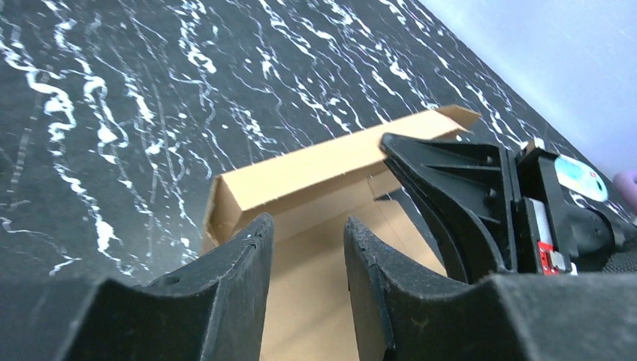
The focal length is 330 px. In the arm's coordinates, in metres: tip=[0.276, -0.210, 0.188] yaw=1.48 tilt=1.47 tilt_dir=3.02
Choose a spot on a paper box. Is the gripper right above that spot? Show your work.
Paper box: pixel (315, 162)
Where the gripper would land: (249, 307)
Error right in the picture ~ 0.015 m
Error up in the picture ~ 0.063 m
Picture right, in the arm's axes = (cos(yaw), sin(yaw)) = (cos(1.48), sin(1.48)) = (0.091, 0.996)
Picture up, in the arm's axes = (-sin(yaw), cos(yaw)) = (-0.996, 0.091)
Move = error right * picture right + error up * picture up = 0.015 * (0.091, 0.996) + 0.063 * (-0.996, 0.091) = (-0.061, 0.021) m
Target = tip + move = (0.276, -0.210) + (-0.061, 0.021) = (0.215, -0.189) m
Distance to move = sqrt((-0.061)**2 + 0.021**2) = 0.065 m
Lined up (within 0.02 m)? 0.065 >= 0.02, so no
